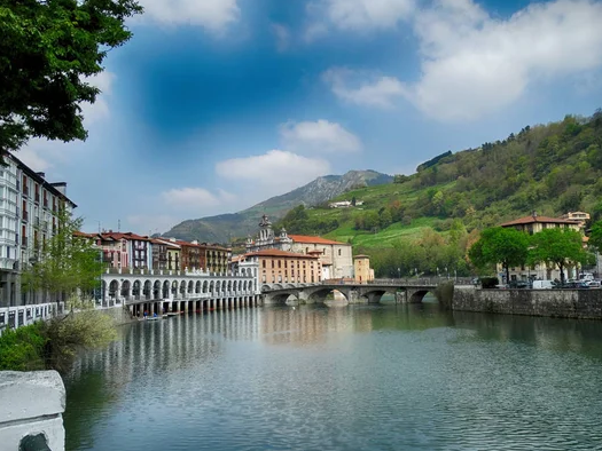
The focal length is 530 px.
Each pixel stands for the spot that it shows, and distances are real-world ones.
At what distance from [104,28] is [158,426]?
50.0 ft

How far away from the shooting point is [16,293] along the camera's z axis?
51098 mm

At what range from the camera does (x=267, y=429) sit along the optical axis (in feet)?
64.1

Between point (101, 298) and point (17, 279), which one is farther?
point (101, 298)

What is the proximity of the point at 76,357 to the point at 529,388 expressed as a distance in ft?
94.6

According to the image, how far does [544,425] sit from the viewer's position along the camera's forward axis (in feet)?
62.5

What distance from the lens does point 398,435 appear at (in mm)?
18352

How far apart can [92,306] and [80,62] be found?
41381 mm

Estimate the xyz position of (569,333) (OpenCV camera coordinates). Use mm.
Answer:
(23556, 9512, 45324)

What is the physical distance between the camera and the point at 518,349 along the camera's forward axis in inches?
1485

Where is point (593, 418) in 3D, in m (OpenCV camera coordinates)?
(11.18, 7.39, 19.64)

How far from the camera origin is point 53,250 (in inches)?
1783

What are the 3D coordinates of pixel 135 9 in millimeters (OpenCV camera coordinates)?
(-3531, -4625, 11467)

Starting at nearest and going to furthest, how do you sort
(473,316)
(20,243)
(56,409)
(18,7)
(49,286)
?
1. (56,409)
2. (18,7)
3. (49,286)
4. (20,243)
5. (473,316)

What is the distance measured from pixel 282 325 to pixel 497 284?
3376 cm

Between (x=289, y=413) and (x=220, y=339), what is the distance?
3187 centimetres

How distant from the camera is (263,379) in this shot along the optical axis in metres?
29.4

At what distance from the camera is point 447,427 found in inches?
751

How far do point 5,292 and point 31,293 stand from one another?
230 centimetres

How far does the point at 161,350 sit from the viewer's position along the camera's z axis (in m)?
42.9

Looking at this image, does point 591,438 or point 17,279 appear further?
point 17,279

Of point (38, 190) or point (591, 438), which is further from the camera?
point (38, 190)

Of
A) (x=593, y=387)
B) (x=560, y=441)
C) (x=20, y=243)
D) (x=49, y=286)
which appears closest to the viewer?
(x=560, y=441)
